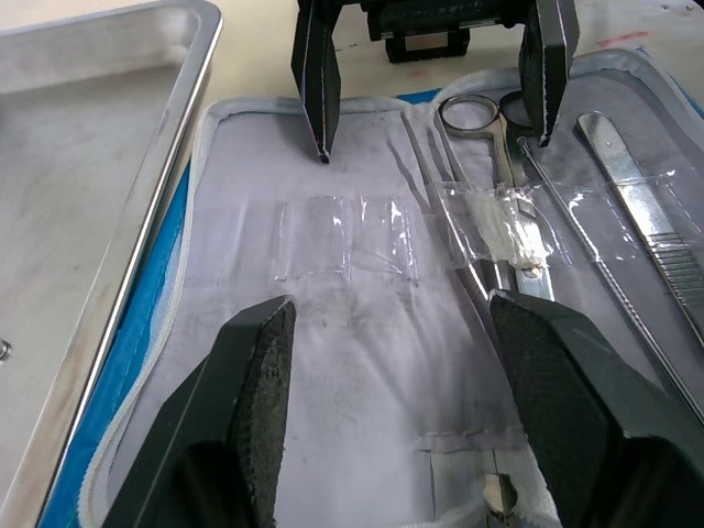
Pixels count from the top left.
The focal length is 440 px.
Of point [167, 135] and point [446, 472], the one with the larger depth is point [167, 135].
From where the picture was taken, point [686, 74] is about 16.9 cm away.
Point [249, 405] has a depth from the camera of 6.5 cm.
